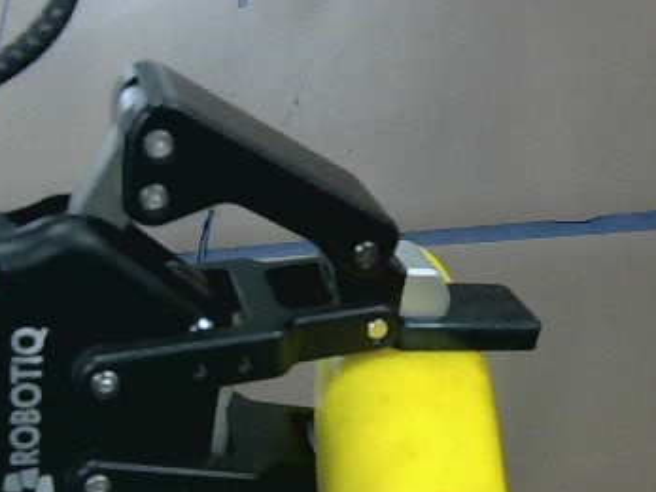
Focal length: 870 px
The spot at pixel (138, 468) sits 0.178 metres from the camera.
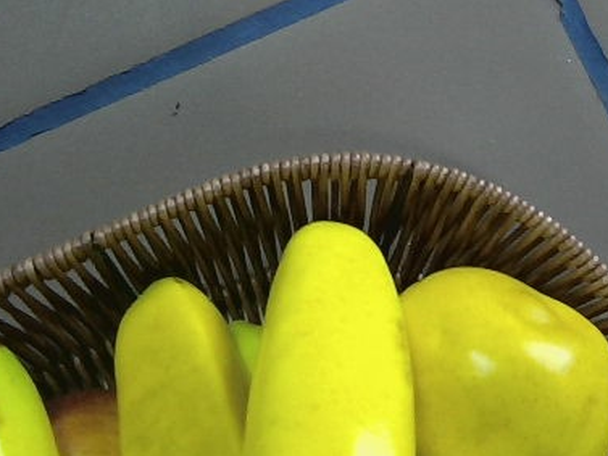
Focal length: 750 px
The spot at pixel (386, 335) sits 0.197 metres from the camera.
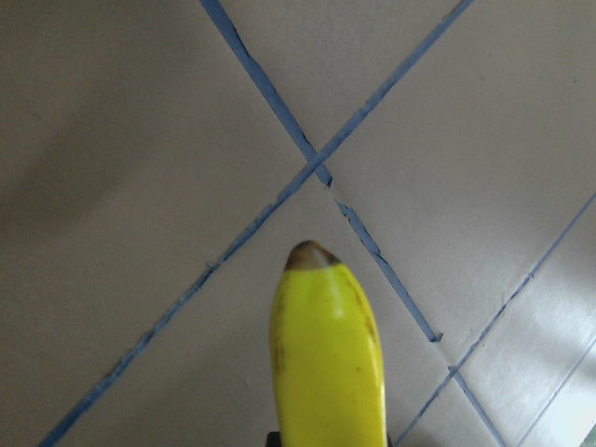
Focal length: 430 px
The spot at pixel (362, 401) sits 0.142 metres from the camera.
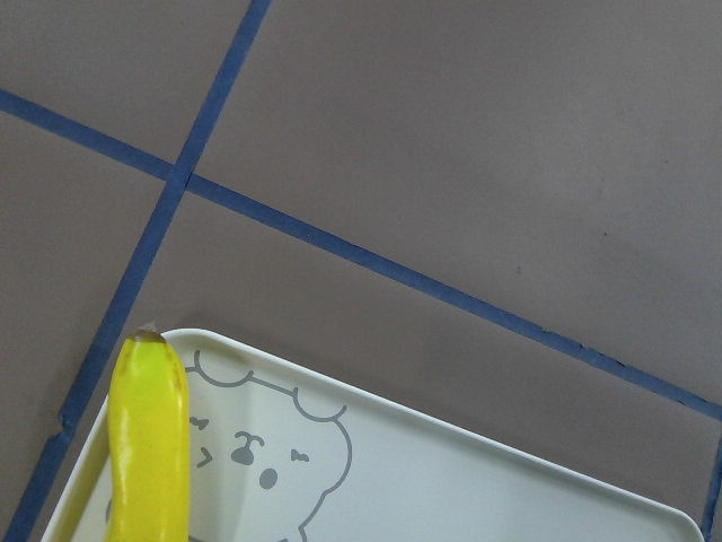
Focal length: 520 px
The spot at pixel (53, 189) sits 0.259 metres from the camera.
